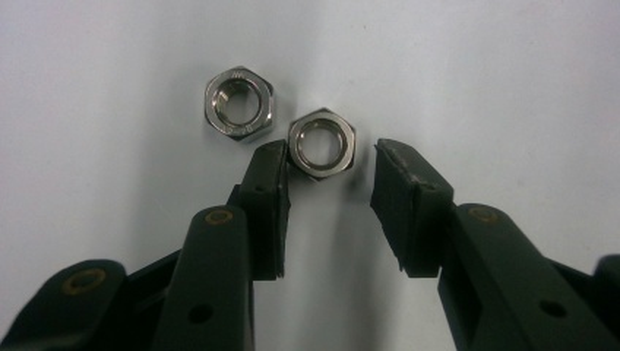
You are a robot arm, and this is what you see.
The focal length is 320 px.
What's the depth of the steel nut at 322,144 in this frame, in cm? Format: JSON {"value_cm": 10.8}
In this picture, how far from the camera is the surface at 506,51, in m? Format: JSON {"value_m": 0.109}
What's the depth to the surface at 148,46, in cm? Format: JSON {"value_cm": 10.8}
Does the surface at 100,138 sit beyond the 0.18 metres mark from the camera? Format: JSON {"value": false}
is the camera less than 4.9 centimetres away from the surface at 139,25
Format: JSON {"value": false}
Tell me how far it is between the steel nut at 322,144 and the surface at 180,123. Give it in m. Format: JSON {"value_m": 0.049}
